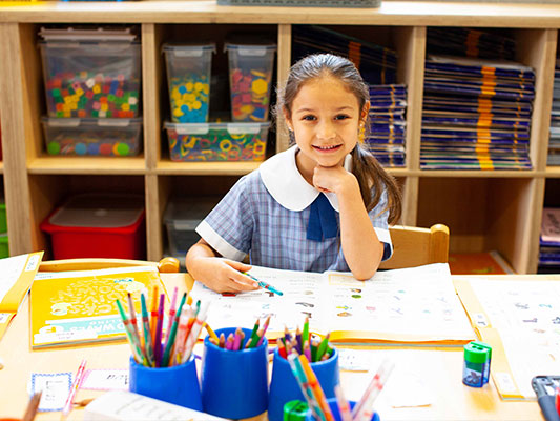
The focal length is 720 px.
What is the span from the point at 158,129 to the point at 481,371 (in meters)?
1.44

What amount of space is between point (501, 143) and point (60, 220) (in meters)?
1.43

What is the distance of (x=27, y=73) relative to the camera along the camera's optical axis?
7.10 ft

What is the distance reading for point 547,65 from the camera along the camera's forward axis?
7.04 feet

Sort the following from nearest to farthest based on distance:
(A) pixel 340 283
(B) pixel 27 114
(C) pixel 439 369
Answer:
1. (C) pixel 439 369
2. (A) pixel 340 283
3. (B) pixel 27 114

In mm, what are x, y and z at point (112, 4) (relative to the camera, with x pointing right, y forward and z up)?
(-505, 2185, 621)

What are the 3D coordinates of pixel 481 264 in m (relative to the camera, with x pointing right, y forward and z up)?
(0.70, 2.50, -0.19)

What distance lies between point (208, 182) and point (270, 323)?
1532mm

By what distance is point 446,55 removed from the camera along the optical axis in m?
2.29

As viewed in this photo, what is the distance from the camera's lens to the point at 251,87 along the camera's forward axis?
7.29 ft

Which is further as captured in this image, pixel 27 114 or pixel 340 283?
pixel 27 114

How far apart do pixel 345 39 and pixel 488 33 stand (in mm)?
489

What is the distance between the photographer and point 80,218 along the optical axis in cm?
236

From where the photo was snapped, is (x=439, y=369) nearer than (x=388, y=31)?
Yes

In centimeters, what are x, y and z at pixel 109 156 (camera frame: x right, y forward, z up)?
(-54, 230, 17)

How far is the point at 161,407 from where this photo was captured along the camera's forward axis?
0.81 m

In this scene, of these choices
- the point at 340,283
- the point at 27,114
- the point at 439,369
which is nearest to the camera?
the point at 439,369

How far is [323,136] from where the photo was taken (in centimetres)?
131

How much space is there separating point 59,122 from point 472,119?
1.29 meters

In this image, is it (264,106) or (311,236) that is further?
(264,106)

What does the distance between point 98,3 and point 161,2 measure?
0.19 metres

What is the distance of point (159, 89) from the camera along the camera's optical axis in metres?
2.18

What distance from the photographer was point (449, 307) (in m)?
1.20
